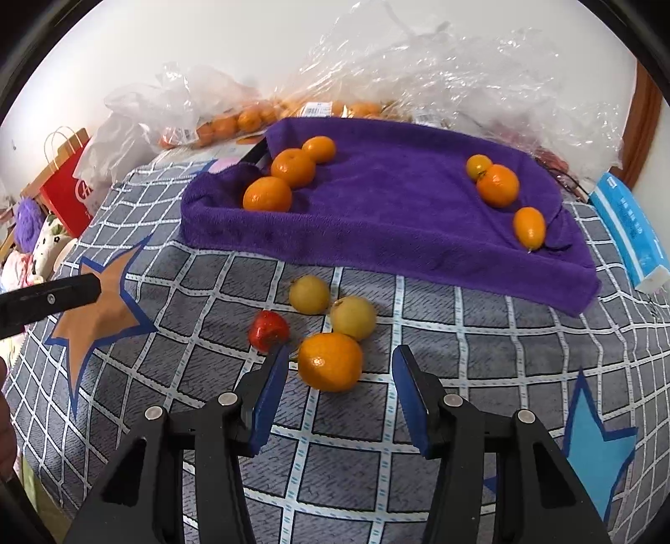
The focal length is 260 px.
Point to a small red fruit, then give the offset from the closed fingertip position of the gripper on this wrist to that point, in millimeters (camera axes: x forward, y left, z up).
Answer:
(269,331), offset (5, 39, 11)

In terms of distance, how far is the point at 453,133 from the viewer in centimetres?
25.2

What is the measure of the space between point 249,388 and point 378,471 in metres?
0.077

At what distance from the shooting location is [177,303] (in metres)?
0.162

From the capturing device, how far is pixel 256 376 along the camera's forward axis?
0.087 m

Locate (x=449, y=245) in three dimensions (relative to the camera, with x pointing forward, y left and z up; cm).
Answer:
(14.7, -6.7, 2.4)

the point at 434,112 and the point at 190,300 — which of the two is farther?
the point at 434,112

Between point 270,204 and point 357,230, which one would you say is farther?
point 270,204

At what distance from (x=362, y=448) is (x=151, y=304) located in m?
0.177

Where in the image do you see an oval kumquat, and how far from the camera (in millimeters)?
[530, 228], 168 millimeters

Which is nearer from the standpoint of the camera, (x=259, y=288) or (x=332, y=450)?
(x=332, y=450)

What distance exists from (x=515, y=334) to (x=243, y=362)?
176 mm

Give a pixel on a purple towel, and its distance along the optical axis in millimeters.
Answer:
[398, 201], 216 millimeters

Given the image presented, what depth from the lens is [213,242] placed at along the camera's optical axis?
0.188 metres

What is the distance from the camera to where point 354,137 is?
278 millimetres

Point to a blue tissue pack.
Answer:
(632,234)

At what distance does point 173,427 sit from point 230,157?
1.086ft

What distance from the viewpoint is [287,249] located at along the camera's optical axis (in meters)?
0.174

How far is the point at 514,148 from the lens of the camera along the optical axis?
239 mm

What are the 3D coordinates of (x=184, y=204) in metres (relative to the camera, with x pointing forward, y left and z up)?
(0.177, 0.128, 0.066)

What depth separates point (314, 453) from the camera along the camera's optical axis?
0.108 m
